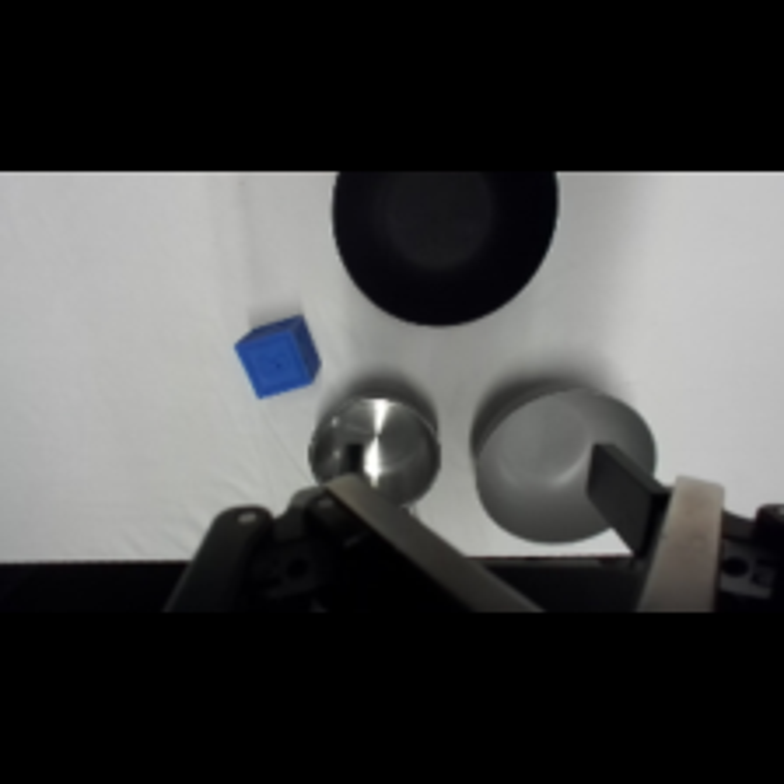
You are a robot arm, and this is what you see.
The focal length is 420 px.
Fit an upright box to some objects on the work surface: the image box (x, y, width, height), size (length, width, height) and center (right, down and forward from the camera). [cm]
1. blue cube: [234, 318, 88, 81]; [6.5, 6.2, 5.0]; [-10.6, -3.8, 41.4] cm
2. gray bowl: [312, 399, 129, 109]; [13.6, 10.2, 3.0]; [-1.4, 6.0, 46.2] cm
3. gray bowl: [476, 388, 182, 158]; [17.7, 14.9, 5.8]; [18.4, 8.2, 45.7] cm

